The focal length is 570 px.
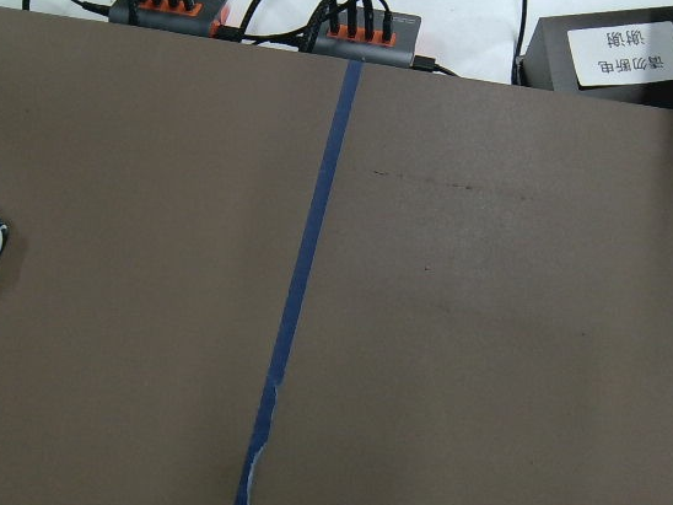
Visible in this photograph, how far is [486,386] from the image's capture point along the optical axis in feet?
1.082

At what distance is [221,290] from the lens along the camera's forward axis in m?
0.358

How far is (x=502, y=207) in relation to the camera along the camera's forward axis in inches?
14.17

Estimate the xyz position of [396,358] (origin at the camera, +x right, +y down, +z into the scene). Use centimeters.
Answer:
(3.6, 6.3, 33.8)

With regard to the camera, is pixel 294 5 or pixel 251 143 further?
pixel 294 5

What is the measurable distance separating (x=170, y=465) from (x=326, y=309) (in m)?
0.128

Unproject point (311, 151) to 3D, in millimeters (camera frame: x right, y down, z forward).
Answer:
(-17, -67, 380)

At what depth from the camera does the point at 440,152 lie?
373 millimetres

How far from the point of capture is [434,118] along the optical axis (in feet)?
1.248

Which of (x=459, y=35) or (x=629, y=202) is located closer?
(x=629, y=202)

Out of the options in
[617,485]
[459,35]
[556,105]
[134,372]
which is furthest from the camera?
[459,35]

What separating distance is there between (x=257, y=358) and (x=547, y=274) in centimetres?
18.5

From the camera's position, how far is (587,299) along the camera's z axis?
34.0 centimetres

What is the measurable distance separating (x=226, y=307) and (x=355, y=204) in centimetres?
10.4

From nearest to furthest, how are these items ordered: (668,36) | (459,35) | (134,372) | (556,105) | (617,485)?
(617,485)
(134,372)
(556,105)
(668,36)
(459,35)

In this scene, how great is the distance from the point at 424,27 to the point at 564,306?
30.3 cm

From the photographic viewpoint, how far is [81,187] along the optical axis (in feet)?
1.265

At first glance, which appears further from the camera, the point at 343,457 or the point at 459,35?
the point at 459,35

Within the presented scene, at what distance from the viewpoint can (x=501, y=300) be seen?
0.343m

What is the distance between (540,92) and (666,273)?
14.2 cm

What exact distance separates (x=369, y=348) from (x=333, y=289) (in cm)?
4.3

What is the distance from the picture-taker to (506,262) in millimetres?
350

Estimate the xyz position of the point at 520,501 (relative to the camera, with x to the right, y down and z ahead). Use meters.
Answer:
(0.103, 0.140, 0.311)
